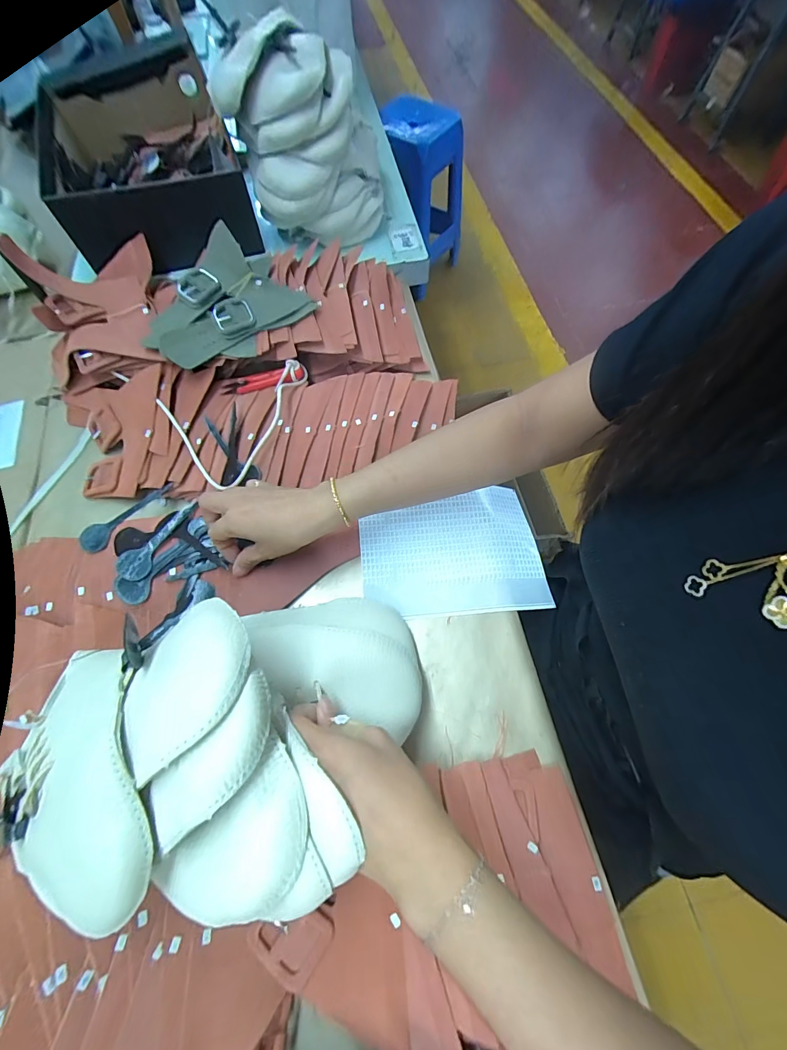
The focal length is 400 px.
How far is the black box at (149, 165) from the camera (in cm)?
58.0
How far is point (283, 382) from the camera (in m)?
0.459
